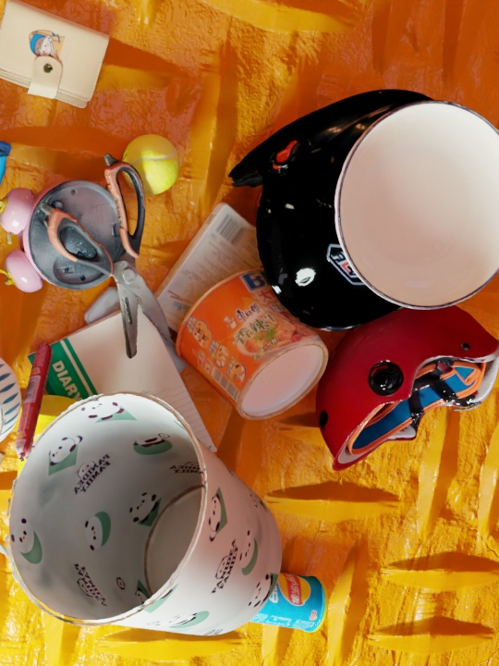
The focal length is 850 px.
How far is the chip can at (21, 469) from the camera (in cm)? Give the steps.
Opposite edges: (69, 398), (10, 570)
True size parallel to the image plane ≈ 20.9 cm
Size in the image = √((69 - 10)² + (570 - 398)²) = 182 px
Distance from the camera = focal length × true size / size in the image = 850 × 20.9 / 182 = 97.6 cm
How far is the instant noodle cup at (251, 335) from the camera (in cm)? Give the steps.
Opposite edges: (203, 294), (300, 399)
True size parallel to the image plane ≈ 16.2 cm
Size in the image = √((300 - 203)² + (399 - 294)²) = 143 px
Distance from the camera = focal length × true size / size in the image = 850 × 16.2 / 143 = 96.3 cm
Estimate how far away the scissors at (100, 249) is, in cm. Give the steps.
Opposite edges: (95, 183), (128, 357)
True size parallel to the image plane ≈ 19.2 cm
Size in the image = √((128 - 95)² + (357 - 183)²) = 177 px
Distance from the camera = focal length × true size / size in the image = 850 × 19.2 / 177 = 92.2 cm
